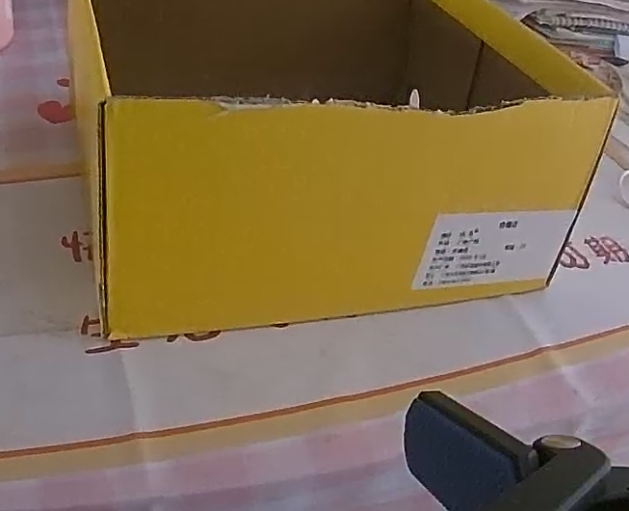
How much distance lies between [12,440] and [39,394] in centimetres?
2.6

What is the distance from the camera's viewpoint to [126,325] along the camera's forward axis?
0.307m

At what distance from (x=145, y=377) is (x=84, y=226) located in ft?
0.360

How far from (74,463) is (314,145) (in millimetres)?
153

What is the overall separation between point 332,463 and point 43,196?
0.724 ft

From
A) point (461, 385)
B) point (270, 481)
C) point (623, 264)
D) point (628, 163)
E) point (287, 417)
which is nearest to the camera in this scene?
point (270, 481)

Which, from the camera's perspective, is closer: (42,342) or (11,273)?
(42,342)

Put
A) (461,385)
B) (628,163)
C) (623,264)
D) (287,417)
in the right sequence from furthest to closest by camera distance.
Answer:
(628,163), (623,264), (461,385), (287,417)

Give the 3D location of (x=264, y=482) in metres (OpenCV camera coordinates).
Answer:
(-0.017, 0.087, 0.266)

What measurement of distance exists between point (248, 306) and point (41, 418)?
0.104 meters

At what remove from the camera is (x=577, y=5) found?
672 mm

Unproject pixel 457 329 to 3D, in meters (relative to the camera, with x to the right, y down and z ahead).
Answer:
(0.072, 0.036, 0.354)

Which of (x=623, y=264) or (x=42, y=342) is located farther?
(x=623, y=264)

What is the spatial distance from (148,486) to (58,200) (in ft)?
0.625

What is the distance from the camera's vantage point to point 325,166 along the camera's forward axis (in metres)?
0.285

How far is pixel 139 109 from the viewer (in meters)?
0.243

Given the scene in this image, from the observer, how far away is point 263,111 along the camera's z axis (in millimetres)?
260

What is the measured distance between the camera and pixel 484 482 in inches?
4.13

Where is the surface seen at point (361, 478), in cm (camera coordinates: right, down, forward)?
(2.1, 9.0, 28.4)

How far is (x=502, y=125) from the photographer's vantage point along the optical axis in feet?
0.987

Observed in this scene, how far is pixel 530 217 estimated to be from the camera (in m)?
0.346

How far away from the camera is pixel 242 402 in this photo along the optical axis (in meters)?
0.296
